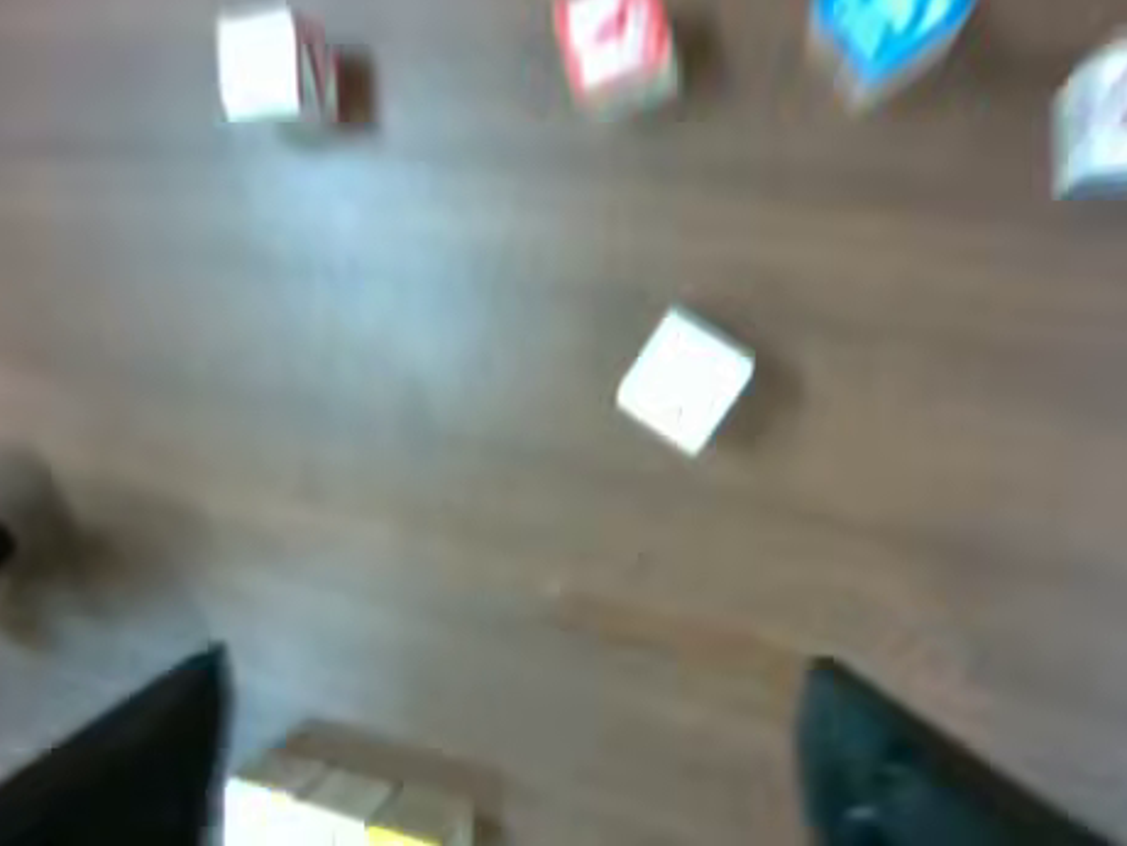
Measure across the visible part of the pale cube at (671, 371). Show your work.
Physical span ≈ 3.1 cm
Opposite edges: (639, 350), (729, 409)
Apparent span = √((729 - 639)² + (409 - 350)²) = 108 px
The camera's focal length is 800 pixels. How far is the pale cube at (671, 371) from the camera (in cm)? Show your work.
Distance = focal length · physical span / apparent span = 800 · 3.1 / 108 = 23.0 cm
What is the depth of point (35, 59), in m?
0.340
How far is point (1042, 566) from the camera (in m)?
0.234
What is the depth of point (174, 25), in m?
0.316
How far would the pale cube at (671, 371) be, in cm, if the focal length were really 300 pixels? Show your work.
Distance = focal length · physical span / apparent span = 300 · 3.1 / 108 = 8.6 cm
